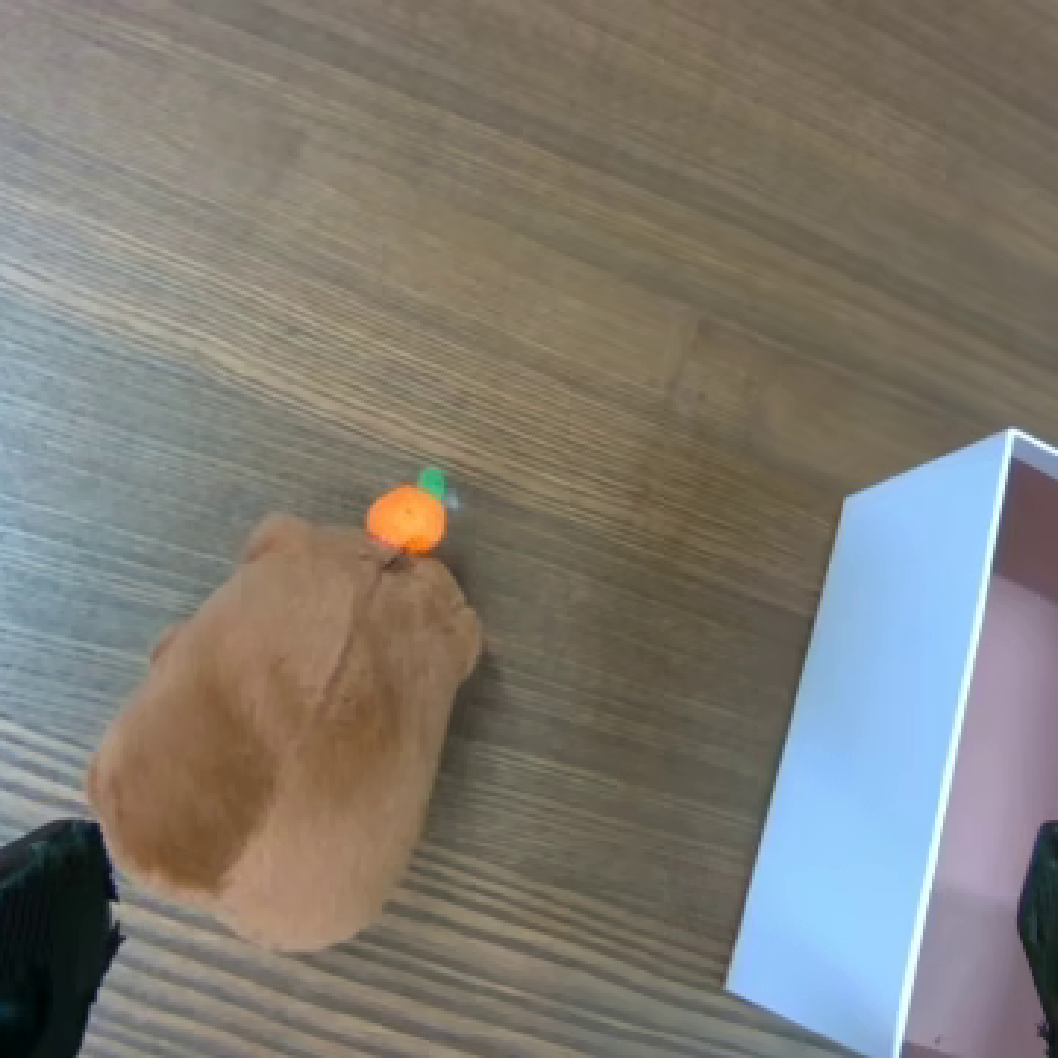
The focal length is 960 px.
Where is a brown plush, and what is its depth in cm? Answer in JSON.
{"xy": [260, 777], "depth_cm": 21.8}
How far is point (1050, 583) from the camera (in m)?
0.392
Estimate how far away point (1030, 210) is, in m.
0.455
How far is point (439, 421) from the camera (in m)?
0.337
